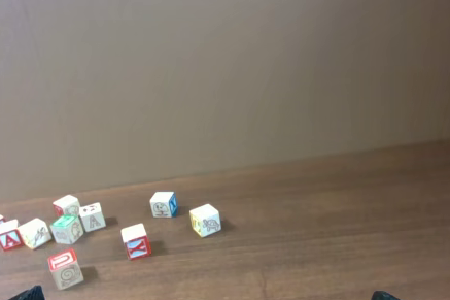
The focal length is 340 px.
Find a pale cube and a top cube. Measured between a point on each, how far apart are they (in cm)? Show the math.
Pale cube: at (34, 231), depth ≈ 47.8 cm
Top cube: at (164, 199), depth ≈ 50.6 cm
Difference across the image ≈ 18.9 cm
Depth difference = 50.6 − 47.8 = 2.8 cm
Distance = √(difference across the image² + depth difference²) = √(18.9² + 2.8²) = 19.1 cm
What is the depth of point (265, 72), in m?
0.57
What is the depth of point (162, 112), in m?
0.59
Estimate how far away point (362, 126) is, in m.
0.62
